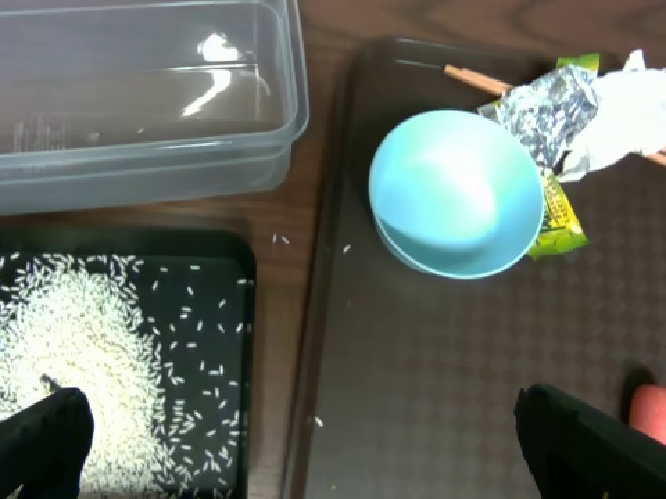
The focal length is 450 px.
gripper advance needed to reach the brown serving tray @ column 441, row 374 ... 0.176 m.
the shallow black rectangular tray @ column 222, row 247 sideways correction ... Left 0.061 m.
lateral correction for the brown serving tray @ column 441, row 374 ... Right 0.096 m.
the shallow black rectangular tray @ column 222, row 247 offset from the gripper tips along pointing direction ... 0.227 m.
